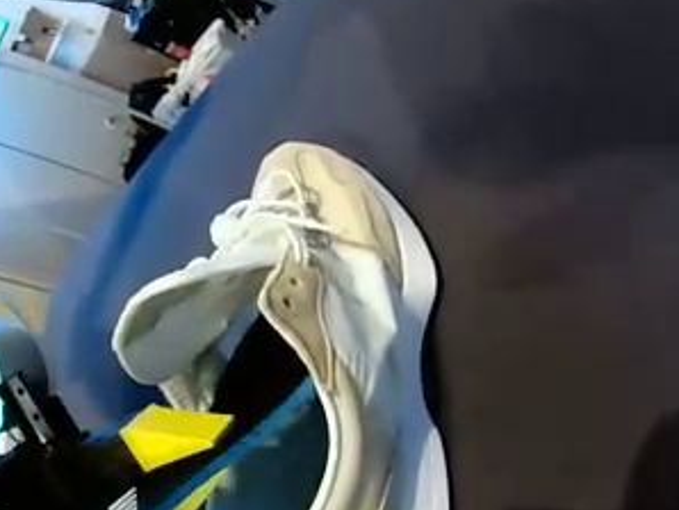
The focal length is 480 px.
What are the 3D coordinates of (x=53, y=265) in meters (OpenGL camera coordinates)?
(-1.374, -0.014, -2.052)

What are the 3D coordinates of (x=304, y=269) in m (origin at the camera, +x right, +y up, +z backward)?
(-0.015, -0.006, -0.210)

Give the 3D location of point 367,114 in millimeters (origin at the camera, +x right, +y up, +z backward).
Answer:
(27, 107, -363)

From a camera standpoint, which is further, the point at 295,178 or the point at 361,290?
the point at 295,178

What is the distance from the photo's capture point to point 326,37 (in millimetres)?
442

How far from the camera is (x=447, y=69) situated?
0.317m

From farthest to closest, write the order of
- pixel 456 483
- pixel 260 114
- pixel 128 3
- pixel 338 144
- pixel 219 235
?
pixel 128 3, pixel 260 114, pixel 338 144, pixel 219 235, pixel 456 483

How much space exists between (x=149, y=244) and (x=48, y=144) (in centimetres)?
225.7

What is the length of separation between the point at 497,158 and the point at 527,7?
4.62 inches

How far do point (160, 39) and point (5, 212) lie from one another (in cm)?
128.2

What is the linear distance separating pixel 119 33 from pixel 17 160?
115.4 centimetres

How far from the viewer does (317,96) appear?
0.419 metres

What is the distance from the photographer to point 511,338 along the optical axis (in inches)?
9.03

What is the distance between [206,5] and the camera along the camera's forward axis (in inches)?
94.00

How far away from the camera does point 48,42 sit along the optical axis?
2604 millimetres

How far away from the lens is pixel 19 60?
2.407 metres

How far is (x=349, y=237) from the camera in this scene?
251 millimetres

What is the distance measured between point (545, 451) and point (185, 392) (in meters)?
0.178

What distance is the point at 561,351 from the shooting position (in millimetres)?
208

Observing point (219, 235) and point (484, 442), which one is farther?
point (219, 235)

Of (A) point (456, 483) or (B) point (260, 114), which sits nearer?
(A) point (456, 483)

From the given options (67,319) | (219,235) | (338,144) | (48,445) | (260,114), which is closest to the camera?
(48,445)

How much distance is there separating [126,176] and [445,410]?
2.697 meters
